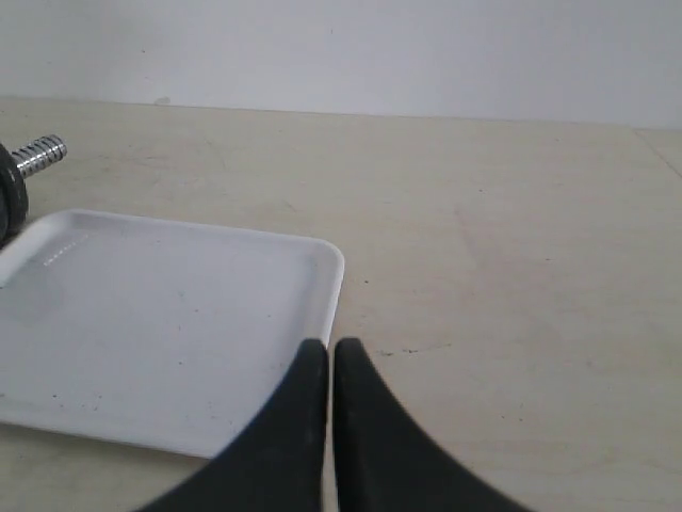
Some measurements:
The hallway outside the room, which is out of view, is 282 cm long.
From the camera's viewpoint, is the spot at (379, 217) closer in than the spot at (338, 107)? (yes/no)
Yes
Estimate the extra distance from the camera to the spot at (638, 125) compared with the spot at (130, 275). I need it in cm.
26.3
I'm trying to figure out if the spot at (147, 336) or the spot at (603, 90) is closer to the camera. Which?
spot at (147, 336)
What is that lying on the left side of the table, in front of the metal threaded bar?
It is a shallow white tray.
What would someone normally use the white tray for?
Holding or carrying things
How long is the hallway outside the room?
The hallway is 282 cm long.
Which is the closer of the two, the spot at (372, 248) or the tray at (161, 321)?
tray at (161, 321)
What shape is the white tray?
Rectangular with rounded corners
